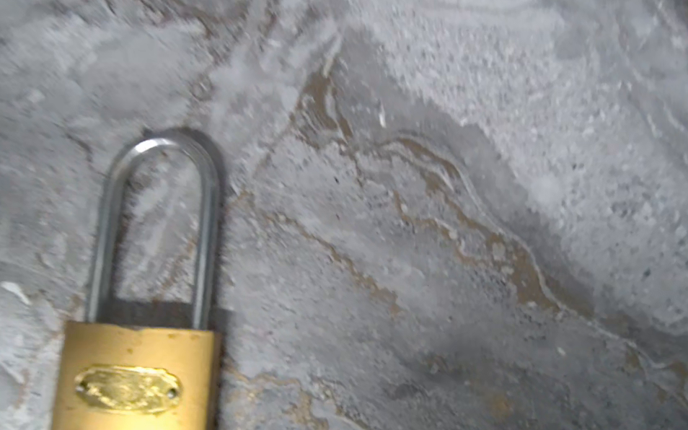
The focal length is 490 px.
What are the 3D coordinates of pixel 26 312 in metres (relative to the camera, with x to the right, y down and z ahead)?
(-0.126, 0.036, 0.184)

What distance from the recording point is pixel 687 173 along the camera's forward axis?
0.601ft

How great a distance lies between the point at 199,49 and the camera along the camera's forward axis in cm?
20.5

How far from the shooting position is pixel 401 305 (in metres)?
0.18

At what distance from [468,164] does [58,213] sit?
0.542 feet

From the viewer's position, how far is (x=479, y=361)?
17.2 cm

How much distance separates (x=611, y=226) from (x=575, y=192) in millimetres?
16

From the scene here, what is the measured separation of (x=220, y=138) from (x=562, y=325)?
14.5cm

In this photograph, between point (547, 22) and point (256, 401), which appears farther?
point (547, 22)

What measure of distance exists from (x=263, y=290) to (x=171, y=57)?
4.02 inches

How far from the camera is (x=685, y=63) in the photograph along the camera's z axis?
0.19 m

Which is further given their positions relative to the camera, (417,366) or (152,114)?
(152,114)

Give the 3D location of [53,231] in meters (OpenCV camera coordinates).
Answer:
(-0.119, 0.006, 0.191)

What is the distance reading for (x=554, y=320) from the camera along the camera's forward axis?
0.572 feet

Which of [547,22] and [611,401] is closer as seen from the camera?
[611,401]

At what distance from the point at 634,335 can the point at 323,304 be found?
0.11 meters

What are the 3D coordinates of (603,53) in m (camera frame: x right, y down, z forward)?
(0.100, -0.058, 0.195)

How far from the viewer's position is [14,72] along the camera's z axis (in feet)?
0.68

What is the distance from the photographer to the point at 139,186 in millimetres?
193

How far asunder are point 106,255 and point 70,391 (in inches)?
1.83

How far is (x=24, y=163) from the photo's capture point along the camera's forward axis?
0.20 m
